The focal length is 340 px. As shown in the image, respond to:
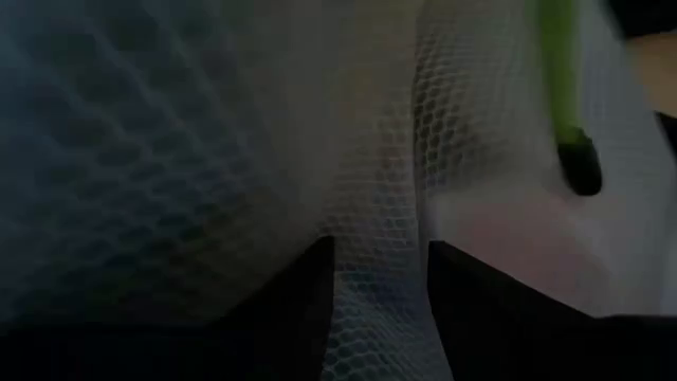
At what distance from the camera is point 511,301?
64 mm

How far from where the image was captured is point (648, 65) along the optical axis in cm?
32.0

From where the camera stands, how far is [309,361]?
71 millimetres

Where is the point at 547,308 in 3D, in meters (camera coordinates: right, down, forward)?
(0.037, 0.021, 0.061)

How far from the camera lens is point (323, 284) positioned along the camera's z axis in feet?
0.270

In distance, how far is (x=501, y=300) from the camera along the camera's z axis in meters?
0.065

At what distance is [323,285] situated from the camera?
8.2cm

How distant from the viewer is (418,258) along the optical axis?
0.414ft

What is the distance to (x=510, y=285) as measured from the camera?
0.232ft

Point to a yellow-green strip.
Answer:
(561, 74)
